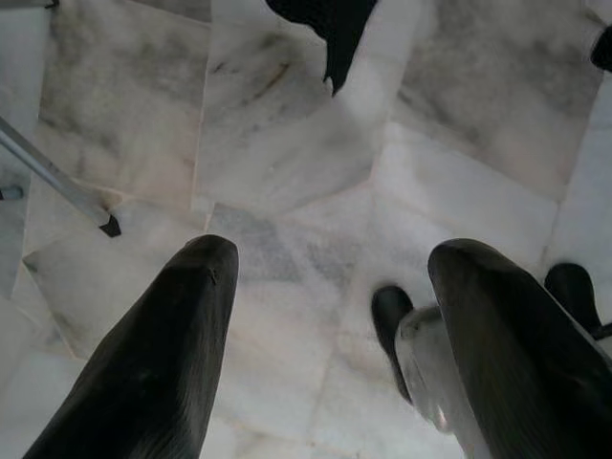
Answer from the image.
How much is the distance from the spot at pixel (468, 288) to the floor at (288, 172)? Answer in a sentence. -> It's about 0.588 m.
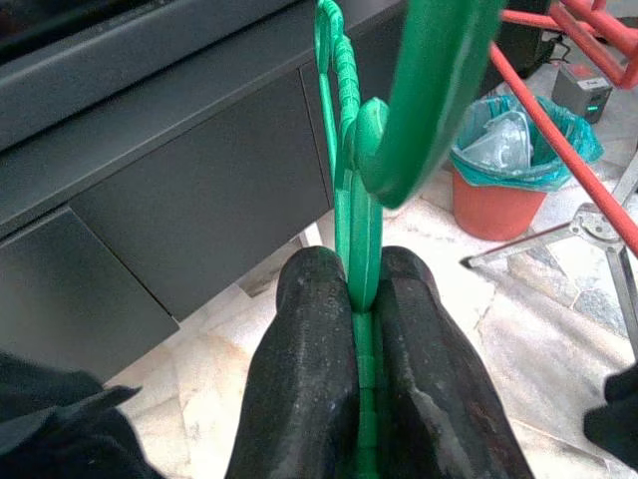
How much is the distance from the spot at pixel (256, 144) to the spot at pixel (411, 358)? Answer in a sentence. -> It's about 0.595 m.
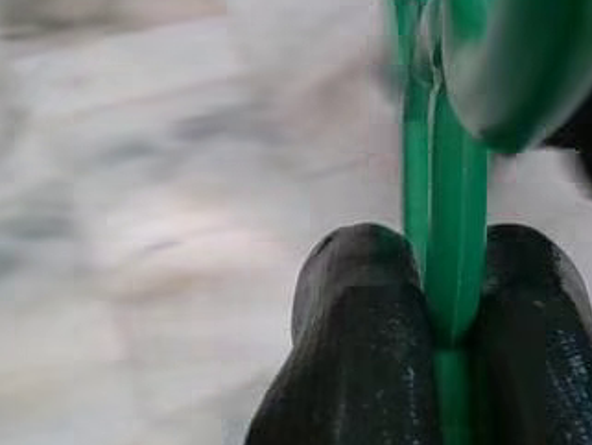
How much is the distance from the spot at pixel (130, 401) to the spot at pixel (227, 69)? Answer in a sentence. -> It's about 0.441 m.
